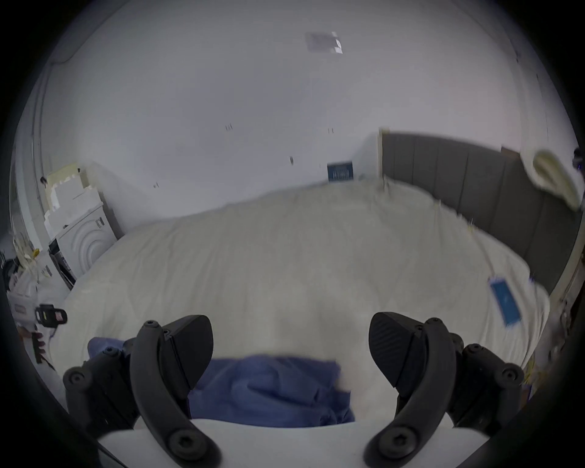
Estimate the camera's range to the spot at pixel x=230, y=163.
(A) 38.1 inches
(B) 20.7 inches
(A) 38.1 inches

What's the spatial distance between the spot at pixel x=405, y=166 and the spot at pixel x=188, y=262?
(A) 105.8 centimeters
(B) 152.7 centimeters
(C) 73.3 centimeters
(A) 105.8 centimeters

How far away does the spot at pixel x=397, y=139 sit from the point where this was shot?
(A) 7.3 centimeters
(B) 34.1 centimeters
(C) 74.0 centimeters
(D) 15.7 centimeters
(C) 74.0 centimeters

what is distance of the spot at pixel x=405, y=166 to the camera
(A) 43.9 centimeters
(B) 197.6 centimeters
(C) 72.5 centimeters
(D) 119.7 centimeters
(C) 72.5 centimeters

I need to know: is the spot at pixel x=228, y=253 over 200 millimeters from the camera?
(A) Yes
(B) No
(A) Yes

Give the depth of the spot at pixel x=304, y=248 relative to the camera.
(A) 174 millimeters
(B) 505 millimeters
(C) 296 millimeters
(B) 505 millimeters

